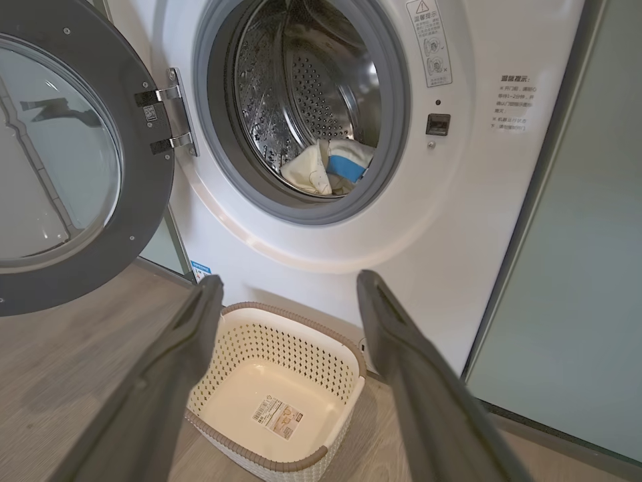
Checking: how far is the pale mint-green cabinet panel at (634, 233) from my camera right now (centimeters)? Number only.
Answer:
31.0
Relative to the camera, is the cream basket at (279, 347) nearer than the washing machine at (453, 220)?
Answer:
No.
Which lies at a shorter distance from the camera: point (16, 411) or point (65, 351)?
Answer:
point (16, 411)
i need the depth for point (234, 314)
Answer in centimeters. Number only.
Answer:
60.0
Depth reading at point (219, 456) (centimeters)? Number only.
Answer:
52.0
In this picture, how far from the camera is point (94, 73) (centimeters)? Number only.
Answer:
39.0
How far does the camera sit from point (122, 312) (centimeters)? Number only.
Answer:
80.6
